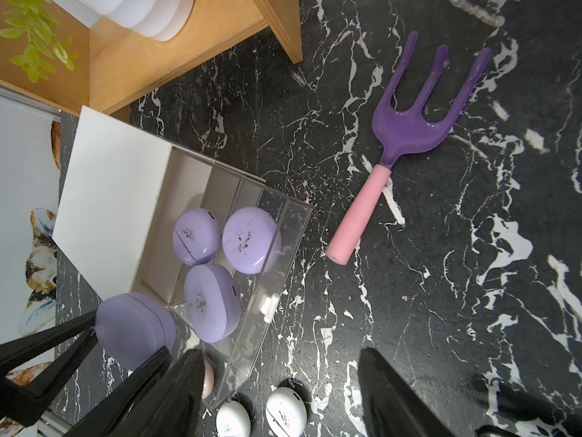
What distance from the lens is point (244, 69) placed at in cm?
35.2

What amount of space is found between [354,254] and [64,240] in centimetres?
33.4

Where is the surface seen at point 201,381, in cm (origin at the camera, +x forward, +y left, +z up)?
(9.2, 3.4, -5.8)

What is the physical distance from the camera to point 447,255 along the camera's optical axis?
0.767 feet

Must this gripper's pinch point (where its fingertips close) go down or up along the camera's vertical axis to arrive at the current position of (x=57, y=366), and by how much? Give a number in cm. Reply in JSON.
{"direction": "down", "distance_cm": 4.9}

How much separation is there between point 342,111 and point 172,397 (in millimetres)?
286

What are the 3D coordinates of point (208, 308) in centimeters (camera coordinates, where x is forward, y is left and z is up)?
(20.1, 6.9, -7.0)

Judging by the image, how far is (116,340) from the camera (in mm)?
179

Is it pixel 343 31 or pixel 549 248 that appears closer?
pixel 549 248

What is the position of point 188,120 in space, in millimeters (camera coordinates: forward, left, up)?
(398, 170, 150)

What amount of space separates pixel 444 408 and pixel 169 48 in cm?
47.9

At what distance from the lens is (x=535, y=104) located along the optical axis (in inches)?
8.40

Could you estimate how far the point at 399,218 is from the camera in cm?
25.3

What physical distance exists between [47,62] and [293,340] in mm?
400

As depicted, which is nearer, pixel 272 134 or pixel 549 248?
pixel 549 248

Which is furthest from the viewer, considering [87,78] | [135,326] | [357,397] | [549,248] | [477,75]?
[87,78]

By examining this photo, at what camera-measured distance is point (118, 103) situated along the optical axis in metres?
0.369

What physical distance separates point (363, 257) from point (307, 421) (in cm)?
19.0

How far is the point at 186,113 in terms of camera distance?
400 millimetres

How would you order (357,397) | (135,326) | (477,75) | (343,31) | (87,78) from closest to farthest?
(135,326), (477,75), (357,397), (343,31), (87,78)

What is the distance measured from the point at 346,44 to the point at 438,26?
3.58 inches

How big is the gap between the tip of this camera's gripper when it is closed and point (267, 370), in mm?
252

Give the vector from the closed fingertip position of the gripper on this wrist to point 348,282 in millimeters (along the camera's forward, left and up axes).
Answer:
(177, -66, -14)

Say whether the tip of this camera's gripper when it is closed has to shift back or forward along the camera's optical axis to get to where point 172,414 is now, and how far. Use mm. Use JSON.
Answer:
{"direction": "back", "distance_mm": 26}

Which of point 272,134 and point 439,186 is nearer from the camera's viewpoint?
point 439,186

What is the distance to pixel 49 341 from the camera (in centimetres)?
17.8

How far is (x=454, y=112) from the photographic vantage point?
0.234m
